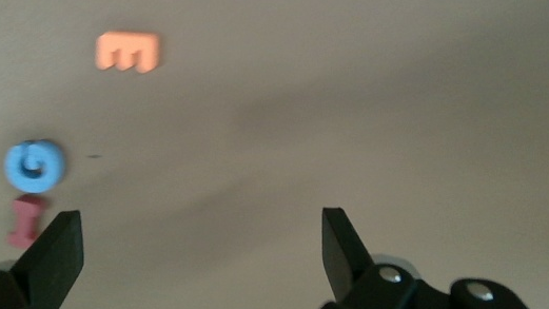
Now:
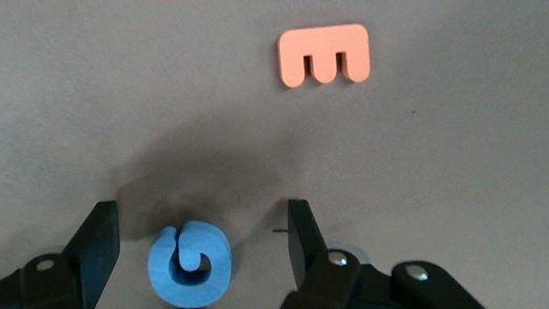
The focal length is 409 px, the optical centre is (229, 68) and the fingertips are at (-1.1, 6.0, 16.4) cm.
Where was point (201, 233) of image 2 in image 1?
[44, 148]
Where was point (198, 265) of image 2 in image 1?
[37, 167]
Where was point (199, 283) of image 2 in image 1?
[37, 178]
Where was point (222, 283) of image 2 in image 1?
[53, 180]
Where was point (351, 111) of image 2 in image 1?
[141, 89]
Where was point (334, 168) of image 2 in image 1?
[121, 122]
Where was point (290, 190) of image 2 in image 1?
[97, 133]
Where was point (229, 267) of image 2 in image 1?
[59, 172]
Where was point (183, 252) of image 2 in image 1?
[28, 157]
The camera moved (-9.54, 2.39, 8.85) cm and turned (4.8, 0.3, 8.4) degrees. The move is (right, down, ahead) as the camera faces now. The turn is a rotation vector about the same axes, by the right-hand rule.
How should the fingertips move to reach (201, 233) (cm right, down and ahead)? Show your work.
Same point in image 1: (44, 148)
Lens distortion: small
Without the rotation = (44, 148) rotated by (-4.8, -0.3, -8.4) degrees = (54, 212)
Parallax in x = 54 - 201 = -147 px
Pixels from centre = 54 - 229 = -175 px
Depth = (focal length * move right - pixels from centre * move ahead) / parallax = (409 * (-9.54) - (-175) * 8.85) / (-147) = (-3901.86 - (-1548.75)) / (-147) = -2353.11 / (-147) = 16.0 cm
Right of the camera = (x - centre x) * depth / focal length = (201 - 229) * 16.0 / 409 = -1.1 cm
Down from the camera = (y - centre y) * depth / focal length = (233 - 68) * 16.0 / 409 = 6.5 cm
Offset = (right, down, depth) - fingertips = (-1.1, 6.5, 16.0) - (-1.1, 6.0, 16.4) = (0.0, 0.5, -0.4) cm
Between the fingers? yes
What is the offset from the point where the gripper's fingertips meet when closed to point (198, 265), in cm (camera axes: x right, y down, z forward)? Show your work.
Same point in image 1: (37, 167)
Lens distortion: small
Without the rotation = (37, 167) rotated by (-4.8, -0.3, -8.4) degrees = (49, 233)
Parallax in x = 49 - 198 = -149 px
Pixels from centre = 49 - 229 = -180 px
Depth = (focal length * move right - pixels from centre * move ahead) / parallax = (409 * (-9.54) - (-180) * 8.85) / (-149) = (-3901.86 - (-1593)) / (-149) = -2308.86 / (-149) = 15.5 cm
Right of the camera = (x - centre x) * depth / focal length = (198 - 229) * 15.5 / 409 = -1.2 cm
Down from the camera = (y - centre y) * depth / focal length = (265 - 68) * 15.5 / 409 = 7.5 cm
Offset = (right, down, depth) - fingertips = (-1.2, 7.5, 15.5) - (-1.1, 6.0, 16.4) = (-0.1, 1.5, -0.9) cm
Between the fingers? maybe
